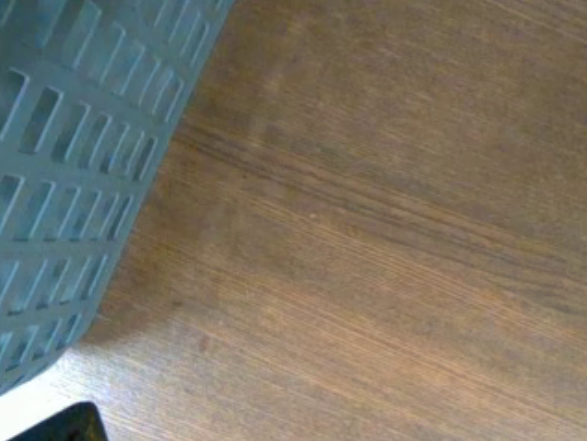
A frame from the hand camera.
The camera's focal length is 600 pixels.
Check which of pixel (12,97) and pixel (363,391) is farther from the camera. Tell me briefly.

Measured from the camera, the farther of pixel (12,97) and pixel (363,391) is pixel (363,391).

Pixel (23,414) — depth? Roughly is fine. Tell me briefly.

The camera sees pixel (23,414) at a depth of 42cm.

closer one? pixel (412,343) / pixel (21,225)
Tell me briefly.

Of the two, pixel (412,343) and pixel (21,225), the one nearest the camera is pixel (21,225).

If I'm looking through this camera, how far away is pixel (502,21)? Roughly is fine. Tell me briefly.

Measured from the camera, pixel (502,21) is 38cm away.

